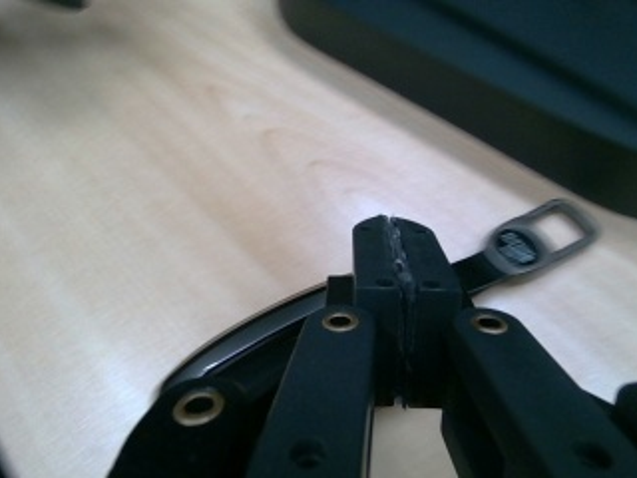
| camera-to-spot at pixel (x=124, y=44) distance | 0.244 meters |
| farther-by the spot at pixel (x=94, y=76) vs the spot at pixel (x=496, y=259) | 0.092 meters |
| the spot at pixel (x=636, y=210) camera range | 0.146 meters |
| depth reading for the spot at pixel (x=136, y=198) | 0.182 meters |
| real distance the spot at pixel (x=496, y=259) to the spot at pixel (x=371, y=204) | 0.052 meters |
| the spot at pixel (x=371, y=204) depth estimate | 0.167 meters |
